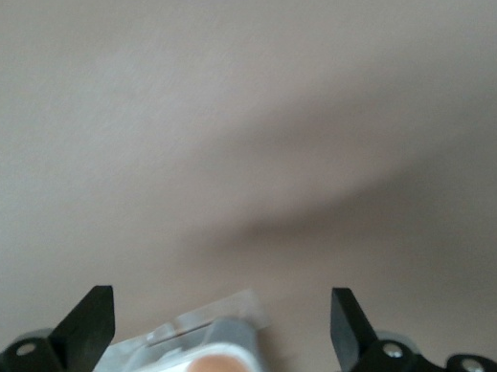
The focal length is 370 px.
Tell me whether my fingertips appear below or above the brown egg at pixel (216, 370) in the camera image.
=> above
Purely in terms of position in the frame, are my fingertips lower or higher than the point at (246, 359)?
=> higher
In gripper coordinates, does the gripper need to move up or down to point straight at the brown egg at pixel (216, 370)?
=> down
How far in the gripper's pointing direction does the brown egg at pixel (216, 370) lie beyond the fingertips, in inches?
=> 2
